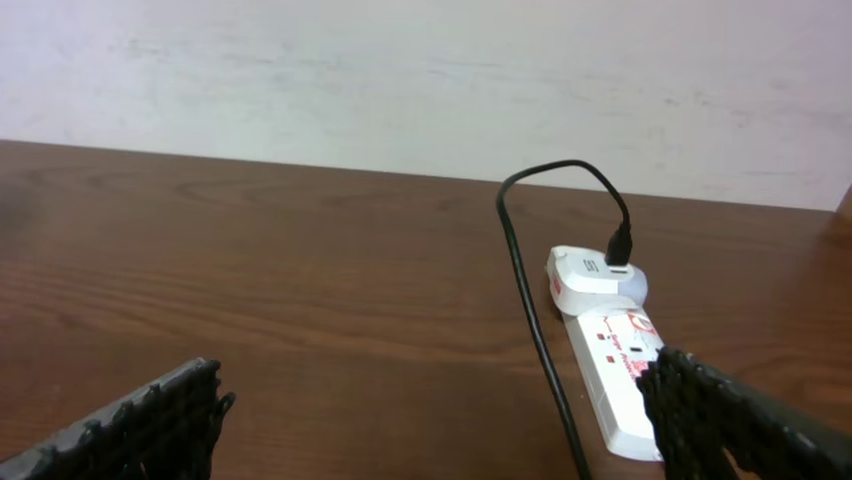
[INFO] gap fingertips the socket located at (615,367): 24.7 cm
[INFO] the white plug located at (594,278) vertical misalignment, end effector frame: down: 9.4 cm
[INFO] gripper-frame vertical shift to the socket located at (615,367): down: 13.3 cm
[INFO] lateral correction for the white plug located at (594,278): right
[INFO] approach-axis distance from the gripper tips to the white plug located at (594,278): 21.8 cm
